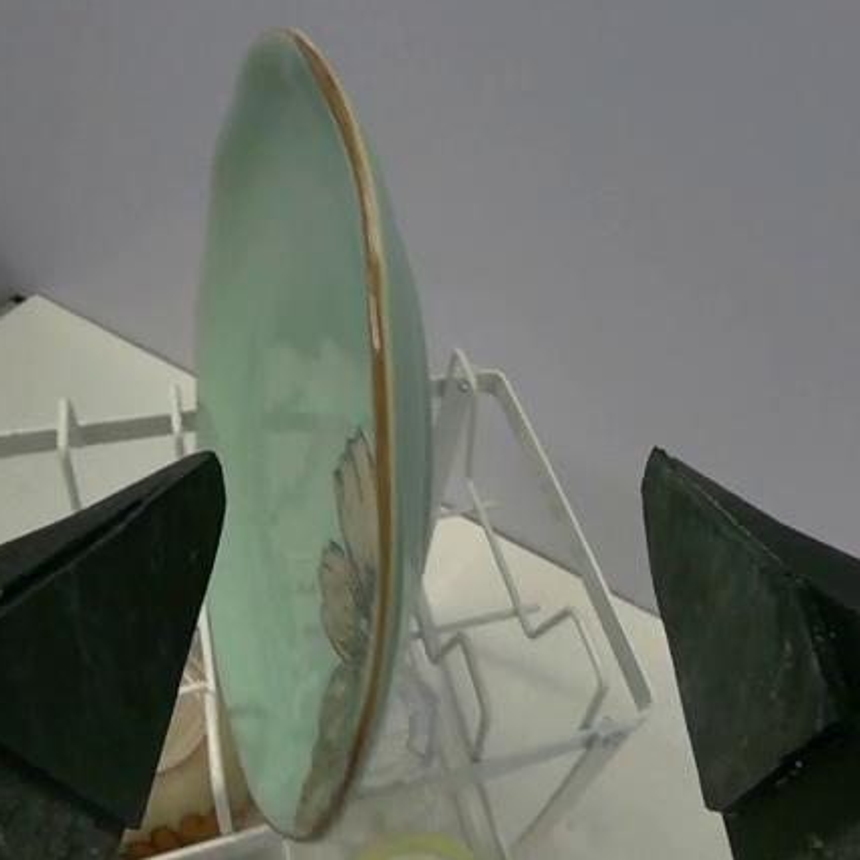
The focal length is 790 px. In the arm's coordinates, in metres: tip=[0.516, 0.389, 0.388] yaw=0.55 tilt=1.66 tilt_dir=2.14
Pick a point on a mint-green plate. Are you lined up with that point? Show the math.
Mint-green plate: pixel (309, 325)
Spot straight below the gripper: (428, 474)
Offset right in the image ≈ -0.030 m
Offset up in the image ≈ 0.057 m
Image right, in the arm's axes = (cos(yaw), sin(yaw)) = (cos(0.55), sin(0.55)) = (0.853, 0.523)
Image up, in the arm's axes = (-sin(yaw), cos(yaw)) = (-0.523, 0.853)
Move = offset right × image right + offset up × image up = -0.030 × (0.853, 0.523) + 0.057 × (-0.523, 0.853) = (-0.055, 0.033) m
Target = tip + move = (0.516, 0.389) + (-0.055, 0.033) = (0.461, 0.422) m
Distance to move = √((-0.055)² + 0.033²) = 0.064 m
Lined up (within 0.02 m)? 0.064 ≥ 0.02, so no
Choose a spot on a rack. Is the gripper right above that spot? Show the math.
Rack: pixel (444, 647)
Spot straight below the gripper: (428, 474)
Offset right in the image ≈ 0.037 m
Offset up in the image ≈ 0.135 m (measured in the arm's xy plane; from this camera angle, the point appears below the landing spot)
Image right, in the arm's axes = (cos(yaw), sin(yaw)) = (cos(0.55), sin(0.55)) = (0.853, 0.523)
Image up, in the arm's axes = (-sin(yaw), cos(yaw)) = (-0.523, 0.853)
Move = offset right × image right + offset up × image up = 0.037 × (0.853, 0.523) + 0.135 × (-0.523, 0.853) = (-0.039, 0.135) m
Target = tip + move = (0.516, 0.389) + (-0.039, 0.135) = (0.477, 0.524) m
Distance to move = √((-0.039)² + 0.135²) = 0.141 m
Lined up (within 0.02 m)? 0.141 ≥ 0.02, so no
